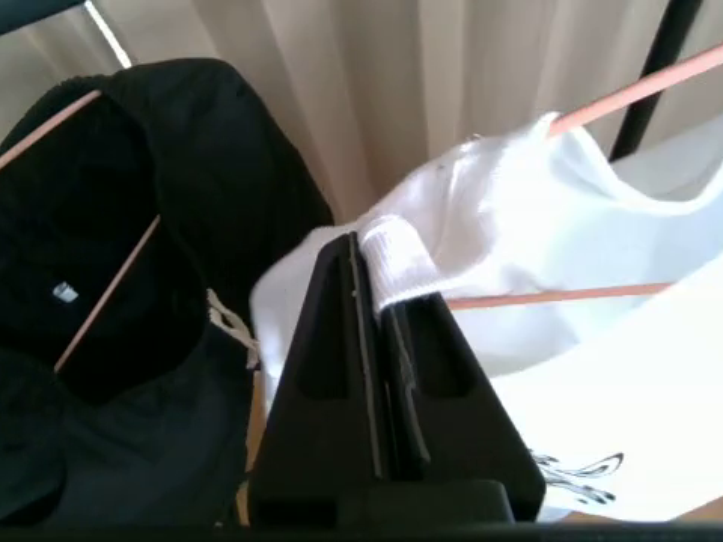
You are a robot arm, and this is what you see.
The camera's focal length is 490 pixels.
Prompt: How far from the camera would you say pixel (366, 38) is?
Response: 695 mm

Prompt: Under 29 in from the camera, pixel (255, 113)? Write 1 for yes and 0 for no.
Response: 1

